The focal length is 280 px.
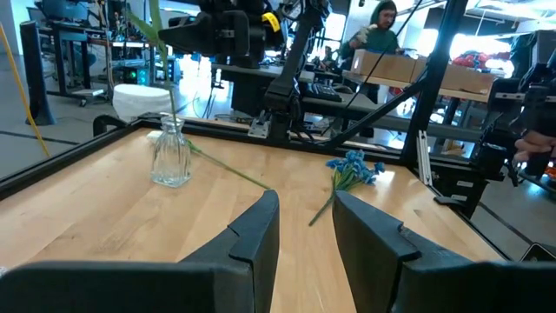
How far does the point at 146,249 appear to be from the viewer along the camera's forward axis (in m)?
0.34

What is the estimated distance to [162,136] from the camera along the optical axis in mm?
480

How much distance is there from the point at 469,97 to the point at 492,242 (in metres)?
2.39

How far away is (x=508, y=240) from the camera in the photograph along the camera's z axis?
7.581 feet

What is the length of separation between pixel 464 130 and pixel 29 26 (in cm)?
454.7

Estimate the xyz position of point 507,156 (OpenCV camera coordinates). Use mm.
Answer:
(635, -11, 777)

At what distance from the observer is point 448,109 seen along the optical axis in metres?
2.71

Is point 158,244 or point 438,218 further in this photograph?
point 438,218

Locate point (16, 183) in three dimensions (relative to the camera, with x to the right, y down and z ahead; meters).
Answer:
(-0.382, 0.033, 0.403)

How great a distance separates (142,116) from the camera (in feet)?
2.58

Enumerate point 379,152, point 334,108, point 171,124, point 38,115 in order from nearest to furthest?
1. point 171,124
2. point 379,152
3. point 334,108
4. point 38,115

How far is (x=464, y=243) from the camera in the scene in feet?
1.53

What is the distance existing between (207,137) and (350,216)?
0.72 metres

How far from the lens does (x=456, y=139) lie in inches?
102.05

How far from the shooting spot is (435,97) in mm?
730

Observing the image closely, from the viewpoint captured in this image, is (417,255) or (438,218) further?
(438,218)

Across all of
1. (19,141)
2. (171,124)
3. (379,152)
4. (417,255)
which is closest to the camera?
(417,255)

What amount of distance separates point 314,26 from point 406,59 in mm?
1942

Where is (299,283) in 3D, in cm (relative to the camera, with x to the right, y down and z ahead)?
(2.2, 14.3, 32.5)

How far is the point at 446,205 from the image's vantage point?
601 mm

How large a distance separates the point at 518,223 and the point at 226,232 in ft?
11.29

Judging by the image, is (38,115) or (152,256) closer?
(152,256)

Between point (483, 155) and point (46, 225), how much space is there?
3.267 ft
